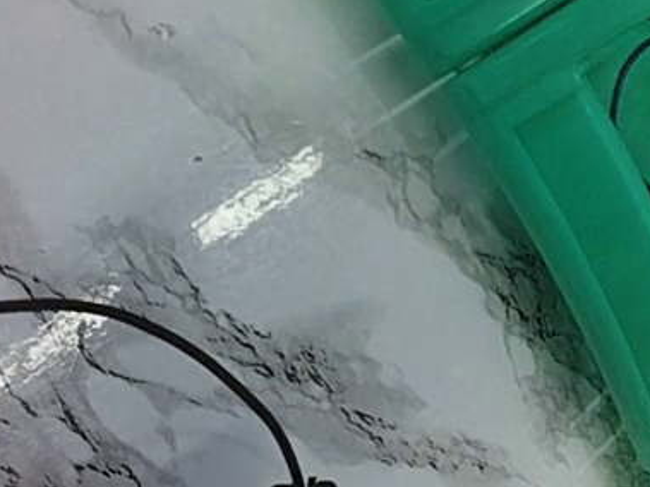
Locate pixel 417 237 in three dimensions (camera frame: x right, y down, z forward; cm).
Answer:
(2.4, -0.1, 15.2)

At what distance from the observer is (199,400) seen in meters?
0.136

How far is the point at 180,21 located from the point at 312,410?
4.01 inches

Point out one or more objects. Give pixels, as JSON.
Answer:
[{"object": "black cable", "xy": [155, 328]}]

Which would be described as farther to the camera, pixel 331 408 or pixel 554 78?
pixel 331 408

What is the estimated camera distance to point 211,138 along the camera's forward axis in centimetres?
13.8

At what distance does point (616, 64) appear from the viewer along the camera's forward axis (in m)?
0.167

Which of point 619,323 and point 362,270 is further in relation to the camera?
point 362,270

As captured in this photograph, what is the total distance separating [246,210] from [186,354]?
0.122 ft

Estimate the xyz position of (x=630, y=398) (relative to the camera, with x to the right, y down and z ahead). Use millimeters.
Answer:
(76, 39, 132)

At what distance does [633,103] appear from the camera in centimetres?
17.0

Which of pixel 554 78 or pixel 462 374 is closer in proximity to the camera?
pixel 554 78

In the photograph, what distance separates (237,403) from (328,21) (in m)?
0.099

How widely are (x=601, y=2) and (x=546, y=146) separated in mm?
32

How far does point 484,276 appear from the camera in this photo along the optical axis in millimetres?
156

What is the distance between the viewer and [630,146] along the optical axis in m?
0.168

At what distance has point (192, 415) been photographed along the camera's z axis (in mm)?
135

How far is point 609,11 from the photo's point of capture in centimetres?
9.8
